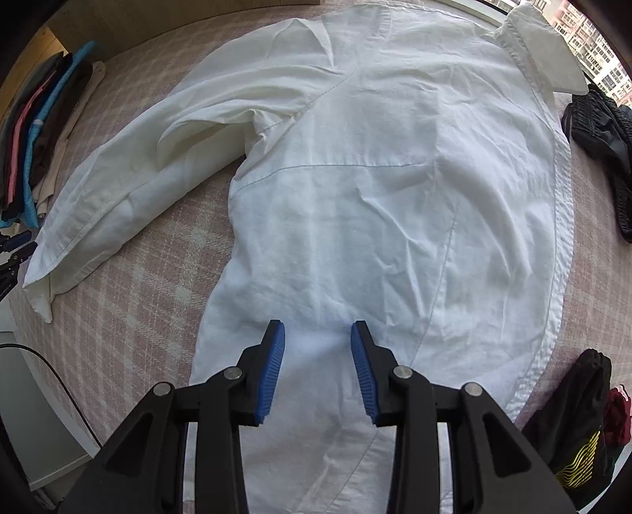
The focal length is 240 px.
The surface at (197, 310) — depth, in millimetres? ~139 millimetres
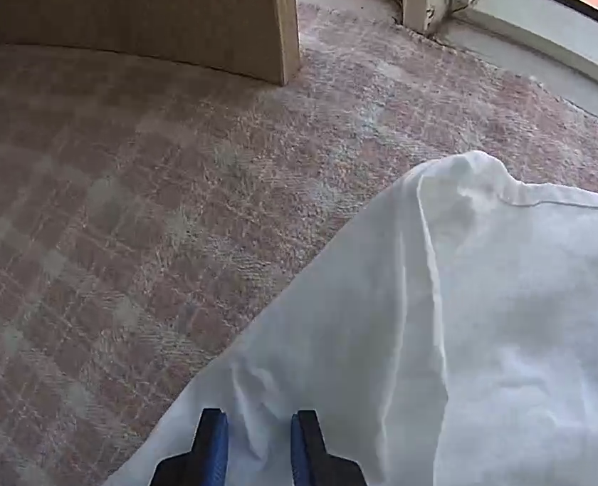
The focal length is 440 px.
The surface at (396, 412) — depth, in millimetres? ~127 millimetres
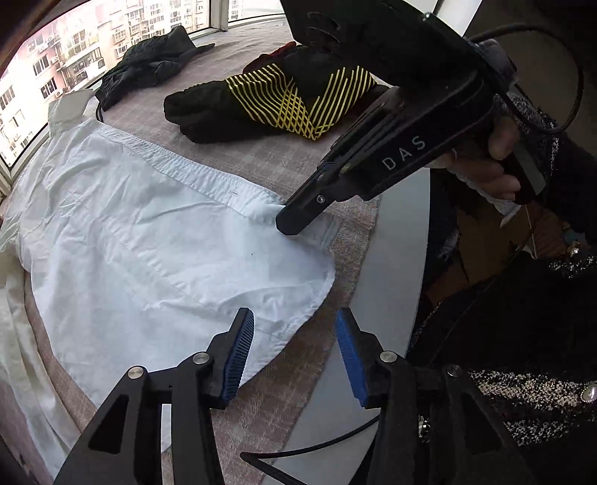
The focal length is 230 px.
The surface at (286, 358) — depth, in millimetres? ~157 millimetres
